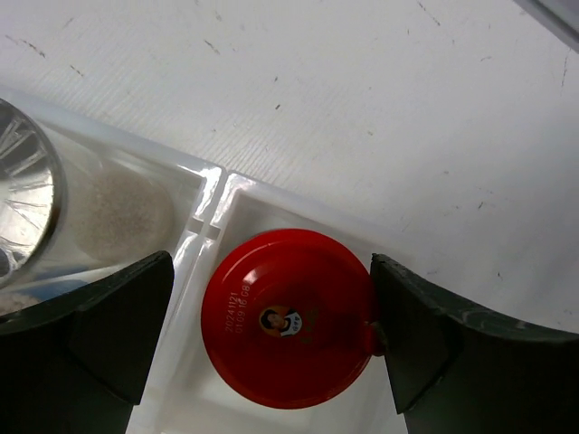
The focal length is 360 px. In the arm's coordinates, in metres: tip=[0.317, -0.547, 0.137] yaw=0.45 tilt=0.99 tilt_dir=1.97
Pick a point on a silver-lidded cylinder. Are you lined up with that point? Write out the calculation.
Silver-lidded cylinder: pixel (23, 194)
Where the gripper would land, going straight down: (269, 260)
Error right in the image ≈ -0.078 m
Error up in the image ≈ 0.020 m
Image right, in the arm's axes = (cos(yaw), sin(yaw)) = (cos(0.45), sin(0.45)) = (0.900, 0.435)
Image up, in the arm's axes = (-sin(yaw), cos(yaw)) = (-0.435, 0.900)
Move = error right × image right + error up × image up = -0.078 × (0.900, 0.435) + 0.020 × (-0.435, 0.900) = (-0.079, -0.016) m
New position = tip + move = (0.317, -0.547) + (-0.079, -0.016) = (0.238, -0.563) m
Length of the move = √((-0.079)² + (-0.016)²) = 0.081 m
Lined up (within 0.02 m)? 0.081 ≥ 0.02, so no
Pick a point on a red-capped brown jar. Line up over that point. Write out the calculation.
Red-capped brown jar: pixel (288, 316)
Where the gripper would land, going straight down: (269, 260)
Error right in the image ≈ 0.006 m
Error up in the image ≈ -0.020 m
Image right, in the arm's axes = (cos(yaw), sin(yaw)) = (cos(0.45), sin(0.45)) = (0.900, 0.435)
Image up, in the arm's axes = (-sin(yaw), cos(yaw)) = (-0.435, 0.900)
Move = error right × image right + error up × image up = 0.006 × (0.900, 0.435) + (-0.020) × (-0.435, 0.900) = (0.014, -0.015) m
New position = tip + move = (0.317, -0.547) + (0.014, -0.015) = (0.331, -0.562) m
Length of the move = √(0.014² + (-0.015)²) = 0.021 m
Lined up before moving (within 0.02 m)? 0.021 ≥ 0.02, so no
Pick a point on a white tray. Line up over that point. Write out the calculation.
White tray: pixel (211, 215)
Where the gripper would land, going straight down: (269, 260)
Error right in the image ≈ -0.030 m
Error up in the image ≈ 0.022 m
Image right, in the arm's axes = (cos(yaw), sin(yaw)) = (cos(0.45), sin(0.45)) = (0.900, 0.435)
Image up, in the arm's axes = (-sin(yaw), cos(yaw)) = (-0.435, 0.900)
Move = error right × image right + error up × image up = -0.030 × (0.900, 0.435) + 0.022 × (-0.435, 0.900) = (-0.037, 0.007) m
New position = tip + move = (0.317, -0.547) + (-0.037, 0.007) = (0.280, -0.540) m
Length of the move = √((-0.037)² + 0.007²) = 0.038 m
Lined up before moving (within 0.02 m)? 0.038 ≥ 0.02, so no
